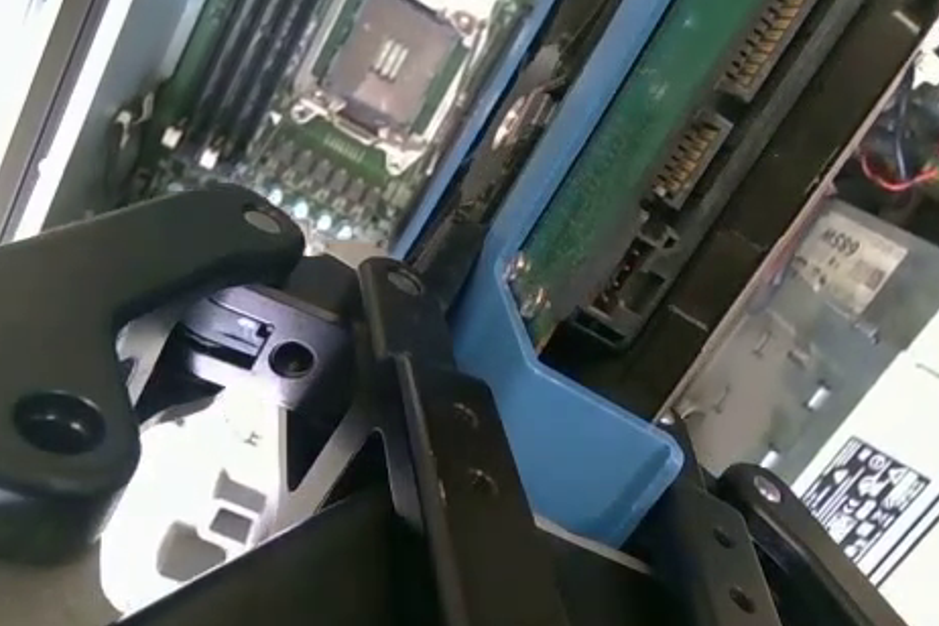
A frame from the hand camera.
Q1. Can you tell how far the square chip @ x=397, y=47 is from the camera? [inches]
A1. 16.6 inches

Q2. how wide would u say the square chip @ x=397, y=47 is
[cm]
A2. 5.0 centimeters

